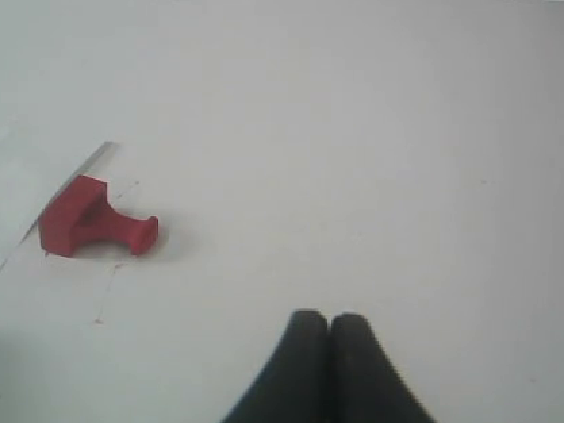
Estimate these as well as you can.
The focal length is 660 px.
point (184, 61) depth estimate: 54 centimetres
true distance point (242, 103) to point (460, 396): 27 centimetres
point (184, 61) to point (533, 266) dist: 32 centimetres
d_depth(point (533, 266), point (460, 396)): 6 centimetres
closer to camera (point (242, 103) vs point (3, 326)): Point (3, 326)
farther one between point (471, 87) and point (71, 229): Point (471, 87)
